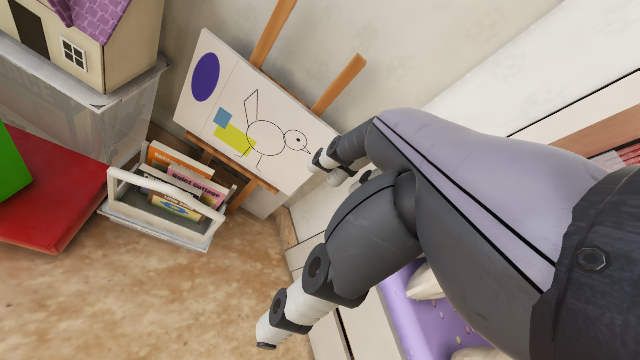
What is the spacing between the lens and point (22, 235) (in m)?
0.649

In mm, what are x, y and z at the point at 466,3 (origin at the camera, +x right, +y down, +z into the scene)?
(286, -345, 497)

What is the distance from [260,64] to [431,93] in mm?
430

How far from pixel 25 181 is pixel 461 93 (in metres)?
1.141

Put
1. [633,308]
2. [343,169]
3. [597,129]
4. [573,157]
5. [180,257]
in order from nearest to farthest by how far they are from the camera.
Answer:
[633,308] → [573,157] → [343,169] → [597,129] → [180,257]

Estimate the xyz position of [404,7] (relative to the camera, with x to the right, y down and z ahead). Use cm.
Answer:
(17.5, -35.8, 52.8)

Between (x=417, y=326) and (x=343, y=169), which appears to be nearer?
(x=343, y=169)

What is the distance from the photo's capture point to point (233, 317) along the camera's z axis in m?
0.981

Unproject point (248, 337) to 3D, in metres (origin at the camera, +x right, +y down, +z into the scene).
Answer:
(-0.275, 0.607, 0.980)

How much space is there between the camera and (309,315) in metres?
0.106

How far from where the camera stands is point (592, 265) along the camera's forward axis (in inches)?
1.36

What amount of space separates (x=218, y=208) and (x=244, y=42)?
0.617 meters

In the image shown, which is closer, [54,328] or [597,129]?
[597,129]

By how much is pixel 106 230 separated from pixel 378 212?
43.85 inches

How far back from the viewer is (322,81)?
69.4cm

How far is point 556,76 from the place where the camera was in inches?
18.53

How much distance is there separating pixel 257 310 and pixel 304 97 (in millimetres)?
856

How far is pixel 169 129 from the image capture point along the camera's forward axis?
1015 mm

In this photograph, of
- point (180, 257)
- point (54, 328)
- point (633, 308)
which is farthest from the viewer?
point (180, 257)

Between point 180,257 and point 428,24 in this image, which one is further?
point 180,257

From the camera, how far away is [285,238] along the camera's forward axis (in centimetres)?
121.0

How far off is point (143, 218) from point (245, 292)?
0.482 m

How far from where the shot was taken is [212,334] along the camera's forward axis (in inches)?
36.19
